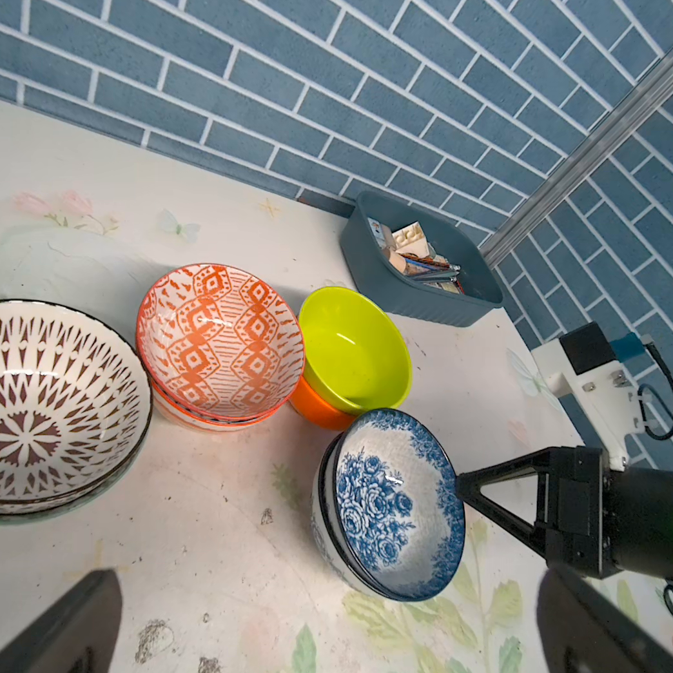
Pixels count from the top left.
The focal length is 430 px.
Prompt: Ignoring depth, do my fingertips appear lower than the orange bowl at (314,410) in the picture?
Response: Yes.

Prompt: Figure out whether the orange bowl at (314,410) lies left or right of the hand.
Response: Left, no doubt.

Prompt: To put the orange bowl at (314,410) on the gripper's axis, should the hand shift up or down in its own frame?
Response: Move down.

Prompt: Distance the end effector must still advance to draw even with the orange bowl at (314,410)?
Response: 224 mm more.

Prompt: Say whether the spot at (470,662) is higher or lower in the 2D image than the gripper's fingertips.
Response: The spot at (470,662) is lower in the 2D image.

